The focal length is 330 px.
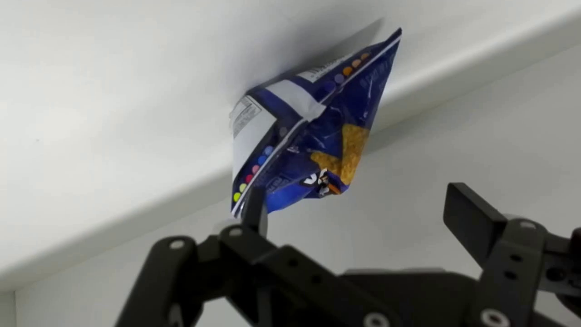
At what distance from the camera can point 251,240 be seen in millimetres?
109

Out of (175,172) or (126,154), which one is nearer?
(126,154)

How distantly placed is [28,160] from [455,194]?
24.4 cm

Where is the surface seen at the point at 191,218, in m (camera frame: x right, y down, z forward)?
(-0.125, 0.072, 0.407)

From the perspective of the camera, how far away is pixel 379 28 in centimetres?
20.9

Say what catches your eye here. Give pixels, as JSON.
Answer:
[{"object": "blue packet", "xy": [327, 127]}]

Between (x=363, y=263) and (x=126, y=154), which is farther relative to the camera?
(x=363, y=263)

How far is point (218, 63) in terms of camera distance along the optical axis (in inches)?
7.28

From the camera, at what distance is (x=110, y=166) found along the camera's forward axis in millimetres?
247

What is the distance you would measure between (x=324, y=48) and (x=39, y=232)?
31.1cm

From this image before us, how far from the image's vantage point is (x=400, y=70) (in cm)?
26.8

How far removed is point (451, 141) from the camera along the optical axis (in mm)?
354

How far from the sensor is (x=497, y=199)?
33.0 cm

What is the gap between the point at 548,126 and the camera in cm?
33.6

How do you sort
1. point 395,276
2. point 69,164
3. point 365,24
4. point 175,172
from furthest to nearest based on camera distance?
point 175,172 > point 69,164 > point 365,24 > point 395,276

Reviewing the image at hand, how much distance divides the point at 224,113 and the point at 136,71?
7.4cm

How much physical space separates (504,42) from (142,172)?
327 mm

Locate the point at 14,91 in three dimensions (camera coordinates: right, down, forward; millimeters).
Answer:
(-129, -32, 154)
